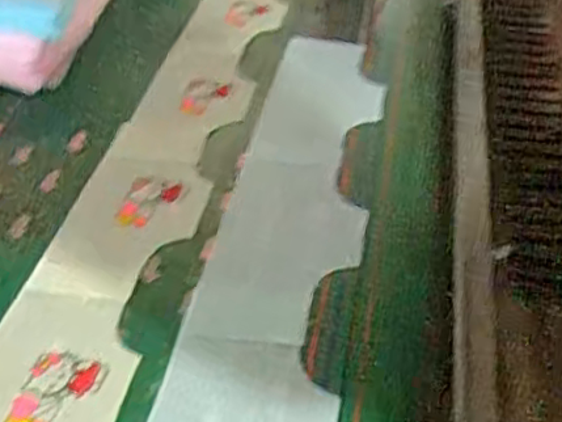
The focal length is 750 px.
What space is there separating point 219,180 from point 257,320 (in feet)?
0.714

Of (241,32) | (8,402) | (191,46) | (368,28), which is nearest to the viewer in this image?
(8,402)

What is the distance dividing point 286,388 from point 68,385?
0.185 metres

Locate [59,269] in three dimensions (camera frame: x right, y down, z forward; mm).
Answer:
(-213, 56, 754)

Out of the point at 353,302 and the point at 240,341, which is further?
the point at 353,302

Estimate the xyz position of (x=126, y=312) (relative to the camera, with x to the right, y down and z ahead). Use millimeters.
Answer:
(-143, 95, 722)

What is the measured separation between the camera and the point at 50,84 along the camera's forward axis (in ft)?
3.383

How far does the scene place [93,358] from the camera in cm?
68.6

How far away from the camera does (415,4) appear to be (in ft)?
4.290

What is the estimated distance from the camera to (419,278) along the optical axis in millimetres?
815

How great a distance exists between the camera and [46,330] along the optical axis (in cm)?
71.0

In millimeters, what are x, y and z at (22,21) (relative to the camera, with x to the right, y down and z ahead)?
(-337, -249, 1017)

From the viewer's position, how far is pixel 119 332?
706 millimetres

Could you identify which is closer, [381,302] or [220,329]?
[220,329]

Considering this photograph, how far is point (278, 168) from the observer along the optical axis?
876mm

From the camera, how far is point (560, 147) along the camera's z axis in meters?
1.064

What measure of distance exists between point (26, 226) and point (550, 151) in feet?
2.355

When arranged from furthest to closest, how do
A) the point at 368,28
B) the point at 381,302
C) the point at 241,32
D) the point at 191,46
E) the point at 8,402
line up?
the point at 368,28
the point at 241,32
the point at 191,46
the point at 381,302
the point at 8,402

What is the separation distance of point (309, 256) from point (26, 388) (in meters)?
0.303

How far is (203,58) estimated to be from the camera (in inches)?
41.01

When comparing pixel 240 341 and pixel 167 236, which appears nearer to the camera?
pixel 240 341

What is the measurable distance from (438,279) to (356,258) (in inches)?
3.74

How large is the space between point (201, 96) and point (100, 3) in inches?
15.64
